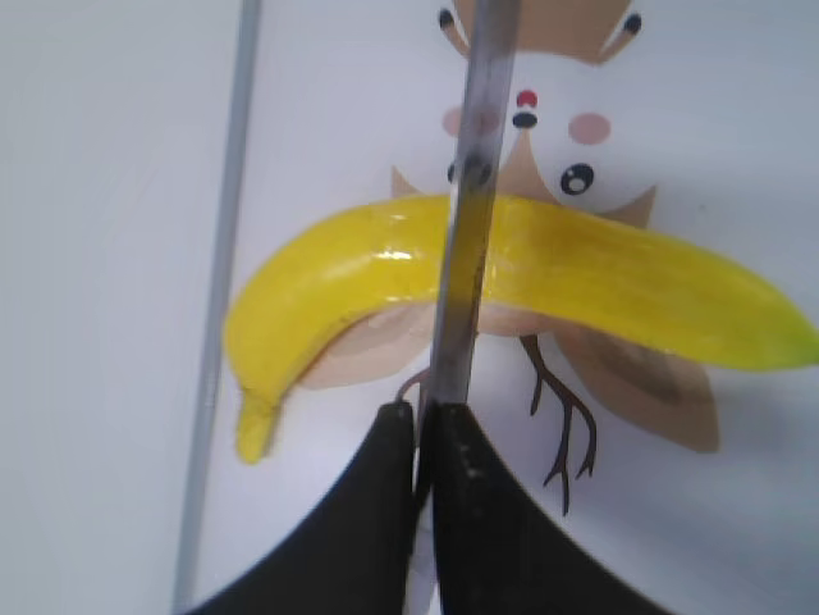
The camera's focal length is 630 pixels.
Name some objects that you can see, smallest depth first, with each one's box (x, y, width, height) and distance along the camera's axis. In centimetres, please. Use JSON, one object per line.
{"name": "yellow banana", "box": [224, 195, 595, 269], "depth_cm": 17.7}
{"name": "white cartoon tray", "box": [193, 0, 626, 615], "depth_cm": 20.9}

